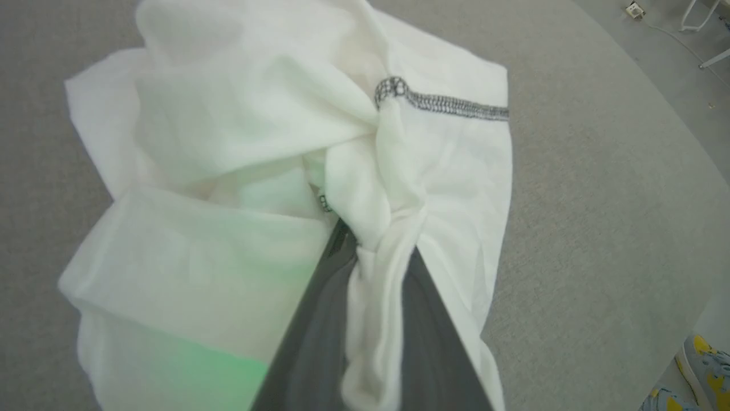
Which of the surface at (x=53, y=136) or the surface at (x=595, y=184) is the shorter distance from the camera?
The surface at (x=53, y=136).
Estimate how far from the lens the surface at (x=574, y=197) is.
Around 250 mm.
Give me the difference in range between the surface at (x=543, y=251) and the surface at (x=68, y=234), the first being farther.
Around 90 mm.
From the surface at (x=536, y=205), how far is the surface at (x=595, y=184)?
Around 91 mm.
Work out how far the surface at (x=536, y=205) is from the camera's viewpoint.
Around 231 mm.
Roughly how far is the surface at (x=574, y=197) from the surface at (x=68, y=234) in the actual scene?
Around 354 mm.
